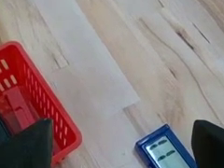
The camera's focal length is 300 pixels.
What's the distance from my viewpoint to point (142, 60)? ~324mm
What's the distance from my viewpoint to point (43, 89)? ~249mm
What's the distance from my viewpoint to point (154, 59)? ~325mm
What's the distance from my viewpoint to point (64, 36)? ~334mm
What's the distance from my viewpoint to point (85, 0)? ~359mm
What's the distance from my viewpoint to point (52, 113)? ~256mm
